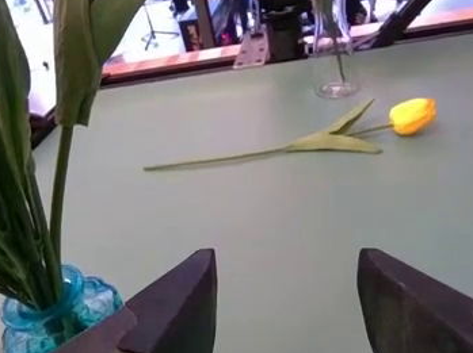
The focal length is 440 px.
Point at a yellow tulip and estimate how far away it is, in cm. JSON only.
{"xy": [412, 114], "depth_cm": 45.6}
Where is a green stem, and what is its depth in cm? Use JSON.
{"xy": [274, 150], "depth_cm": 49.3}
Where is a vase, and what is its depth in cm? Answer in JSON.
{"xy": [39, 330], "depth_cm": 18.5}
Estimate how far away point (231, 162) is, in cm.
49.6
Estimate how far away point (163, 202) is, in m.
0.459
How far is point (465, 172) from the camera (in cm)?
40.3
